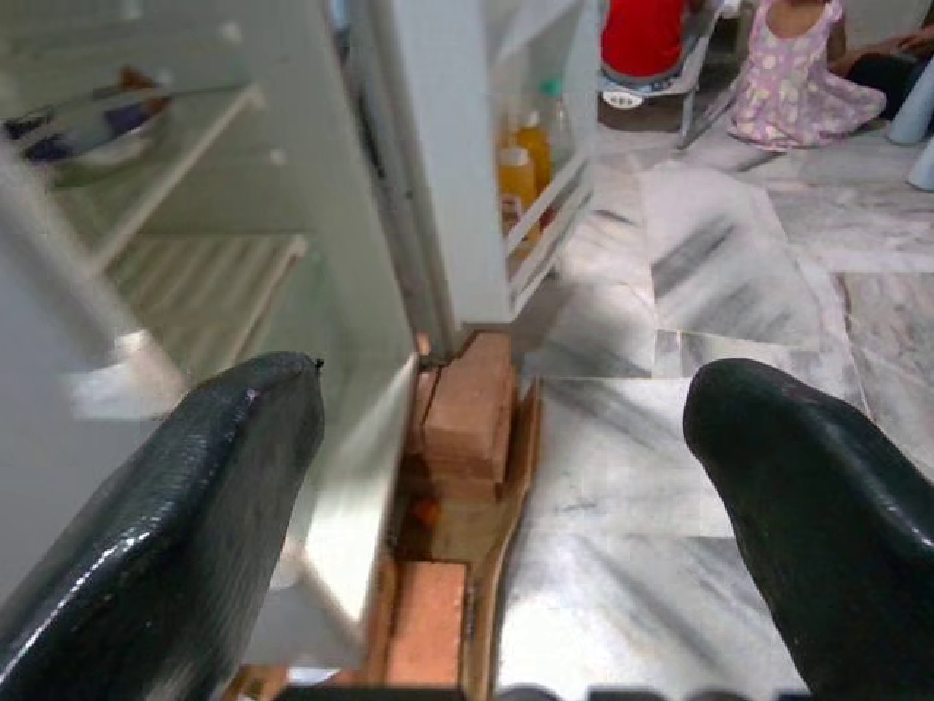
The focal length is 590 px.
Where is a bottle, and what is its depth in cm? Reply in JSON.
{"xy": [530, 138], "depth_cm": 86.4}
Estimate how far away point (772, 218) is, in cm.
143.2
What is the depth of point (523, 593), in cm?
86.8
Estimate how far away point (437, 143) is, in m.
0.67
